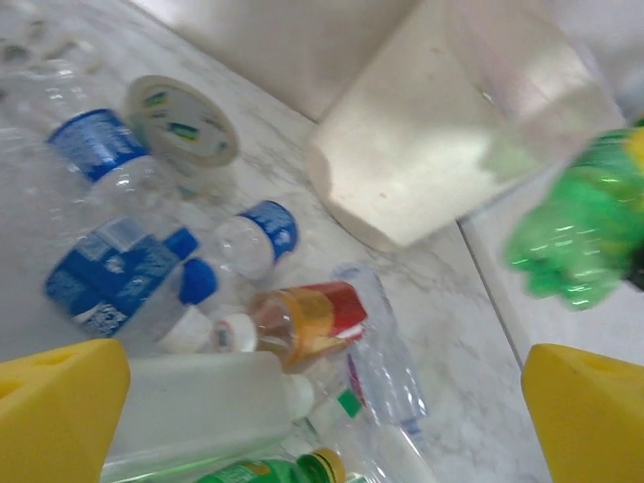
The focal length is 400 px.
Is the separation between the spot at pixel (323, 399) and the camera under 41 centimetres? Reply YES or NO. YES
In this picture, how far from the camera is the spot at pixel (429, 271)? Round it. 62 centimetres
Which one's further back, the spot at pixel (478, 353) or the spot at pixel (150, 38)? the spot at pixel (478, 353)
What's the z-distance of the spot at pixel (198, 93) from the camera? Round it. 37 centimetres
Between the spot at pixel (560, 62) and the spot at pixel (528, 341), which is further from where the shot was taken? the spot at pixel (528, 341)
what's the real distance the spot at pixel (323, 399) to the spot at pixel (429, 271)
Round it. 38 centimetres
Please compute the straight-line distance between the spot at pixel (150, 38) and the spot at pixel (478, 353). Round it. 60 centimetres
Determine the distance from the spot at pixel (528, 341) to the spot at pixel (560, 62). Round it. 53 centimetres
